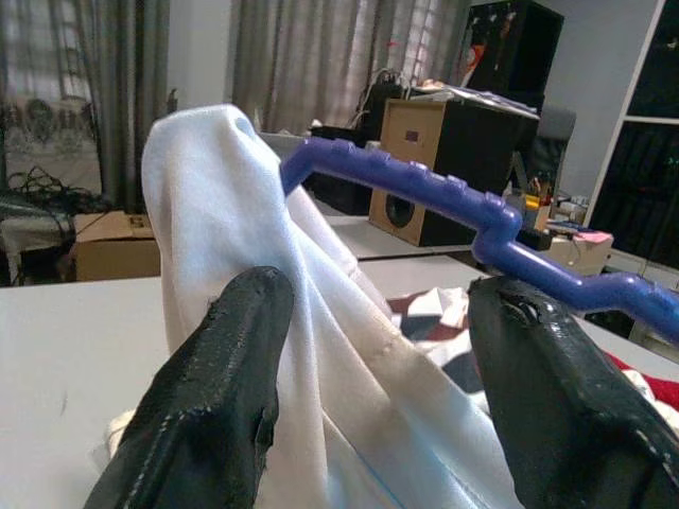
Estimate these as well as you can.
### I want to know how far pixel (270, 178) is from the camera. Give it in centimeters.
10.8

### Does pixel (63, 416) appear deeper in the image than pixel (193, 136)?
Yes.

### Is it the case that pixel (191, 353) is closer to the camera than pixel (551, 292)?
Yes.

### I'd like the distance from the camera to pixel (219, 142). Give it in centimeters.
11.1

